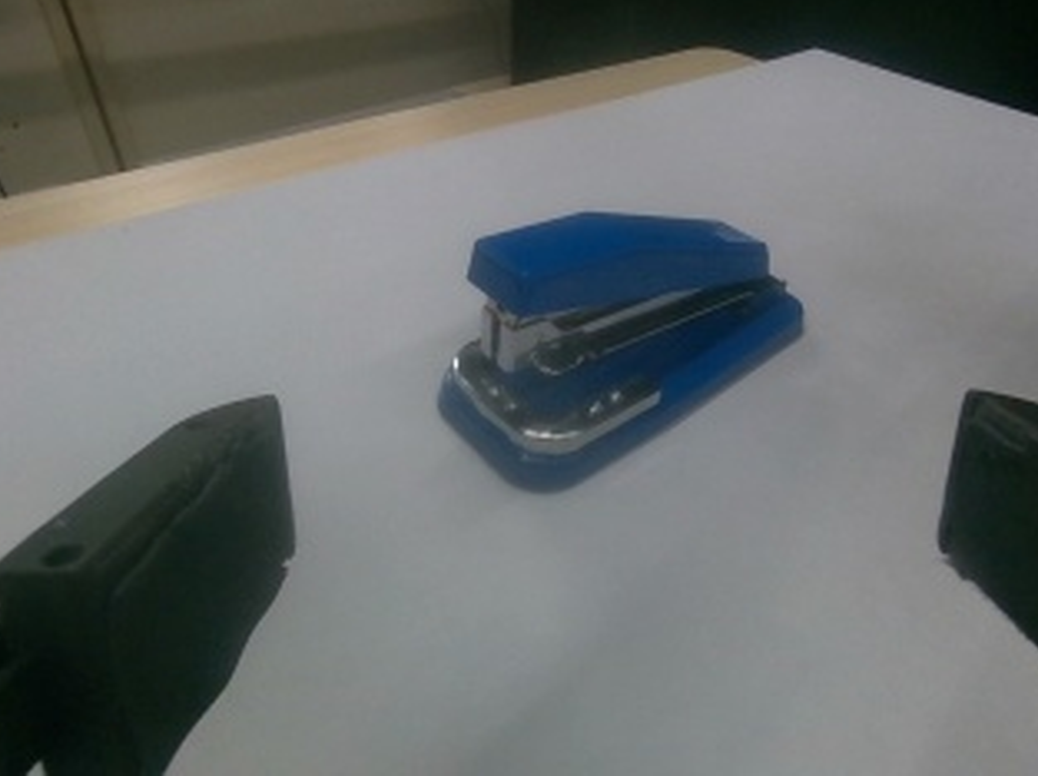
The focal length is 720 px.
- breadth of the blue stapler: 2.8 in
- sensor-to-blue stapler distance: 8.6 in
- the blue stapler end-to-end length: 4.4 in
